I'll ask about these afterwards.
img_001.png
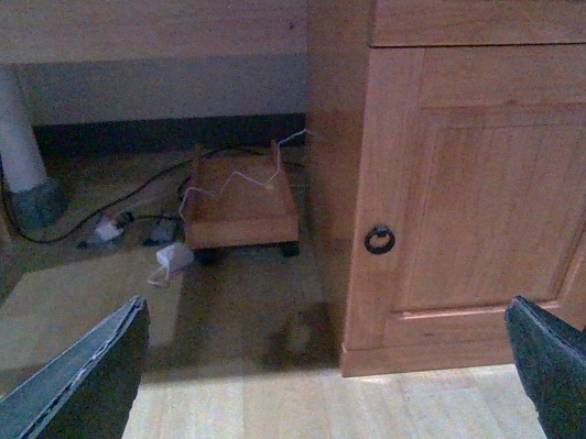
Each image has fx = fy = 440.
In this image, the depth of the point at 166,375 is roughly 74.3 cm.
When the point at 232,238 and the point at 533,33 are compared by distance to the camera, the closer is the point at 533,33.
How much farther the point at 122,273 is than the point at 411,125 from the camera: 46.2 cm.
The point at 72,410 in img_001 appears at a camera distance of 7.0 cm.
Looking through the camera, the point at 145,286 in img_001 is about 93.4 cm away.
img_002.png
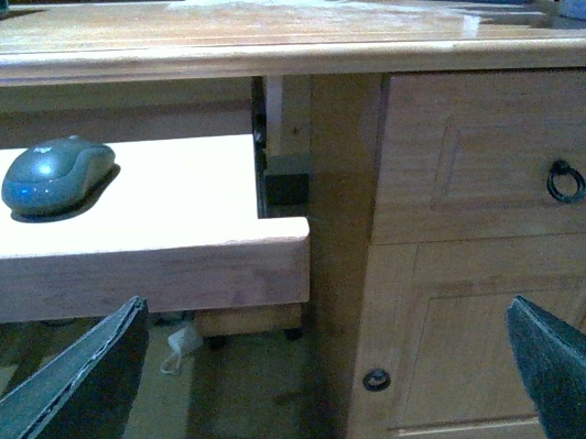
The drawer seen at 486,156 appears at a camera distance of 45.4 cm.
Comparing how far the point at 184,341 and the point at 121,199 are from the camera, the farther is the point at 184,341.
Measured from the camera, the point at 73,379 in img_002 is 7.2 cm away.
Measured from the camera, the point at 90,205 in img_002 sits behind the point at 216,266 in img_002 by 5.9 cm.
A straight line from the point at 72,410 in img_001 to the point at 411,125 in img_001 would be 48.8 cm long.
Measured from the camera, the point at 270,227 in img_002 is 23.6 cm away.
